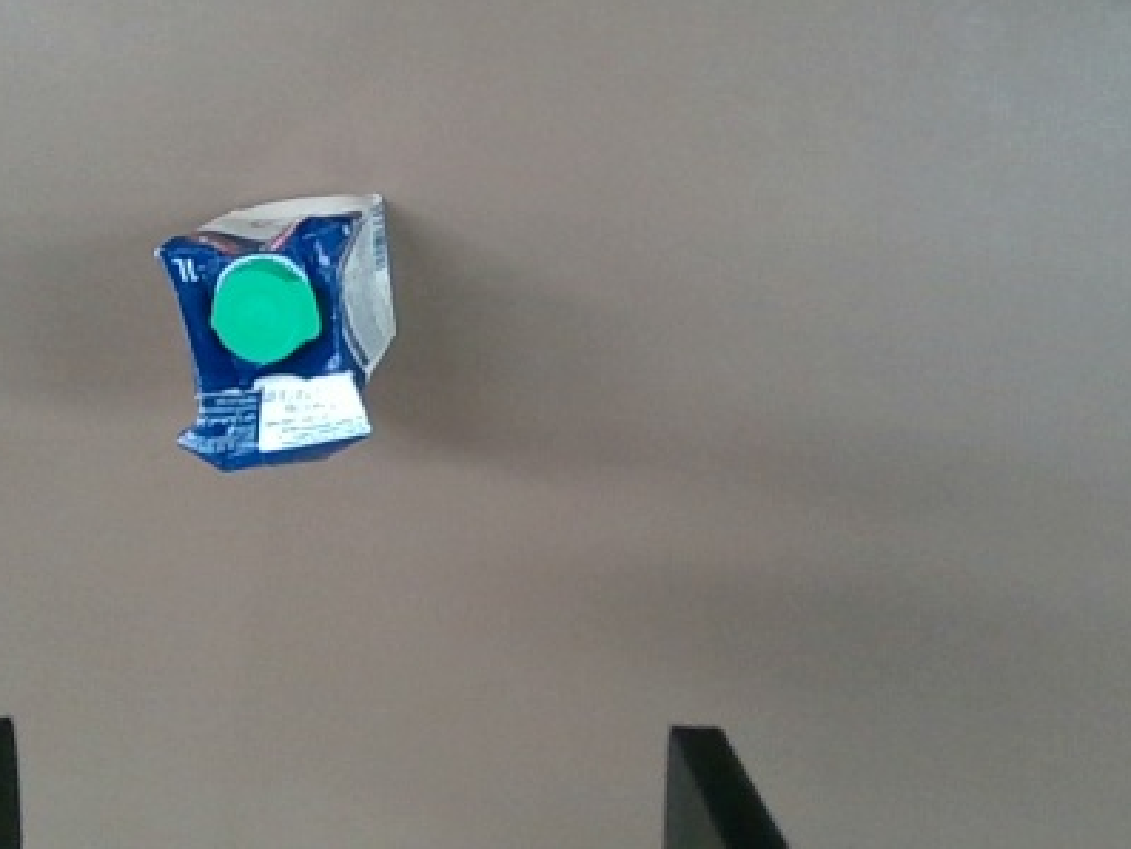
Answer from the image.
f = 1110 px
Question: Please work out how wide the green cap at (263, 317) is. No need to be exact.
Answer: approximately 0.03 metres

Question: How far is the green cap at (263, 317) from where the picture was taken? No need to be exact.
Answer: approximately 0.35 metres

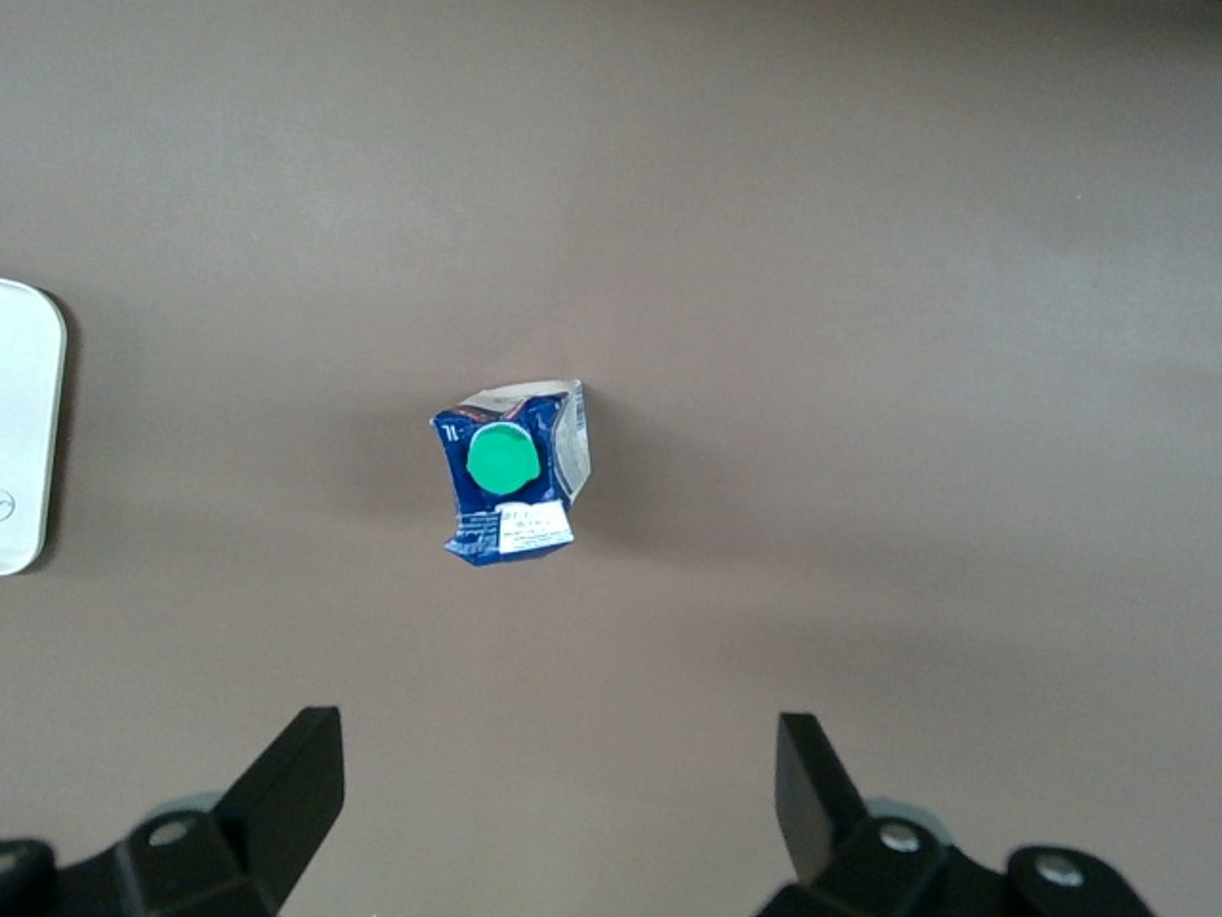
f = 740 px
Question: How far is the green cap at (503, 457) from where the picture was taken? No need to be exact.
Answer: approximately 0.35 metres

